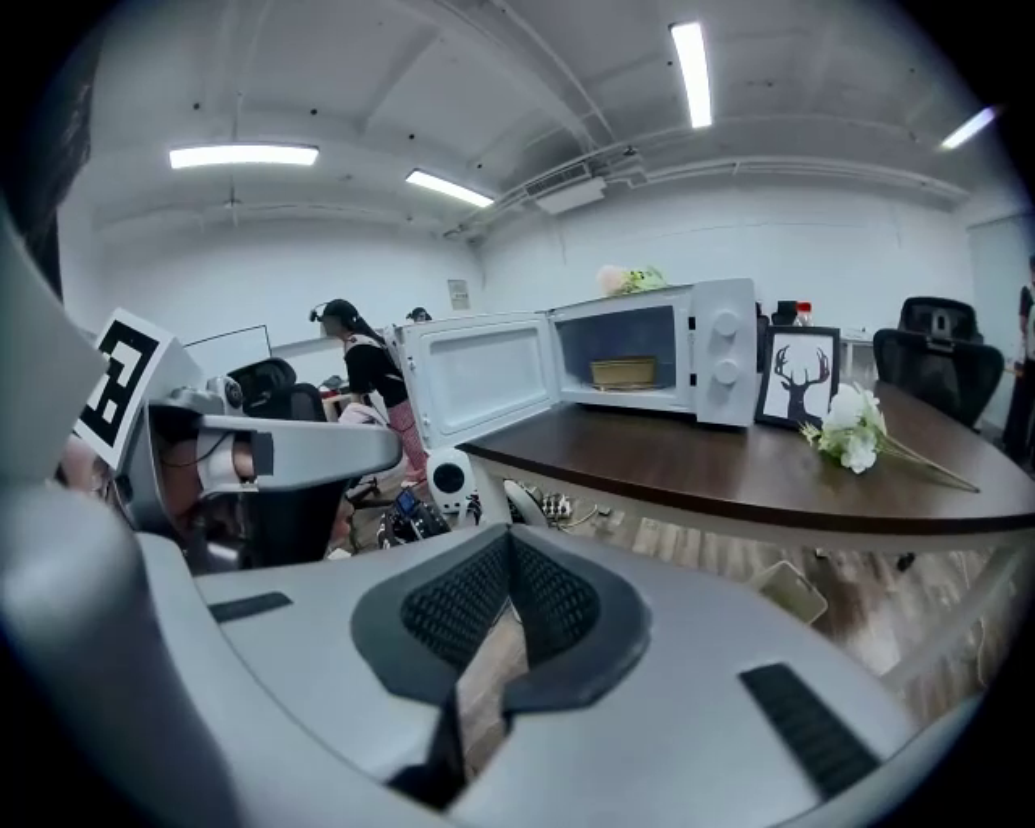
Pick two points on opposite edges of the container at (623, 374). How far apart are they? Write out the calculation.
Real span ≈ 15.3 cm
Edge pixels: (592, 373), (655, 373)
Apparent span = 655 − 592 = 63 px
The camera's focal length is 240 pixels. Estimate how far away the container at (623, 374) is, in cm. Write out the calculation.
Depth = focal length × real span / apparent span = 240 × 15.3 / 63 = 58.3 cm
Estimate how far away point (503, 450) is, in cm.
45.4
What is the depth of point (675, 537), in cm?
97.2
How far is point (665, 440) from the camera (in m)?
0.38
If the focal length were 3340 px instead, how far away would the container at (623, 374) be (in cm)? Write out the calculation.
Depth = focal length × real span / apparent span = 3340 × 15.3 / 63 = 811.1 cm
